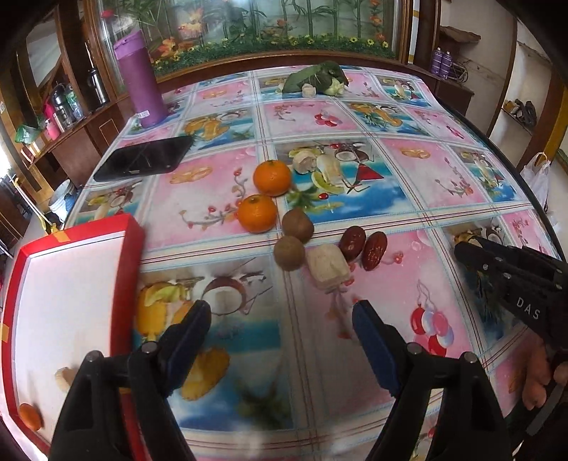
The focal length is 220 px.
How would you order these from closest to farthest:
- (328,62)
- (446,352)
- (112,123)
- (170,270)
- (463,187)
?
(446,352) → (170,270) → (463,187) → (328,62) → (112,123)

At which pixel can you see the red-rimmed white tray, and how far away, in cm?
(130, 255), 15.2 cm

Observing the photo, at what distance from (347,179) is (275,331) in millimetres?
160

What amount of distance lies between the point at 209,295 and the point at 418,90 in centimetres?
64.7

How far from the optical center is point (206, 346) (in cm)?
13.1

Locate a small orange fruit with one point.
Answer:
[30,416]

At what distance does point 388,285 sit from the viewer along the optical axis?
14.7 centimetres

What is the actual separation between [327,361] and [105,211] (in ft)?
0.977

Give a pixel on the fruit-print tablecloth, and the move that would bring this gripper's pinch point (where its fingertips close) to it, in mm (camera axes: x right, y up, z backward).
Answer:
(409, 184), offset (141, 101, -73)

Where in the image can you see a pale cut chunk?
[63,376]

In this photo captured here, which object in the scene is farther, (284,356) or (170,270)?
(170,270)

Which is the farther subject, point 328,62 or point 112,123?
point 112,123

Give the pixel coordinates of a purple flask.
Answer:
[140, 88]

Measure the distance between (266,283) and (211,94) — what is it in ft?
1.495

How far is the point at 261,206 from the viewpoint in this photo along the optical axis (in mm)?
163

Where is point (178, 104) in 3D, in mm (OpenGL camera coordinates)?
(-234, 322, -384)

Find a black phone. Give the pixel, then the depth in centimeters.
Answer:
(145, 159), 24.4 centimeters

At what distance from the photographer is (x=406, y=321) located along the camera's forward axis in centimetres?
13.1

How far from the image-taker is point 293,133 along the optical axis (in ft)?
0.861

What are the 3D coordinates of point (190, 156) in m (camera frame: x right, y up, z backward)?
(-0.117, 0.115, -0.251)

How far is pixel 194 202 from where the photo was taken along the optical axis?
0.204 m

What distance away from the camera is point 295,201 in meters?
0.195

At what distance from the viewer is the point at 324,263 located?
0.137m
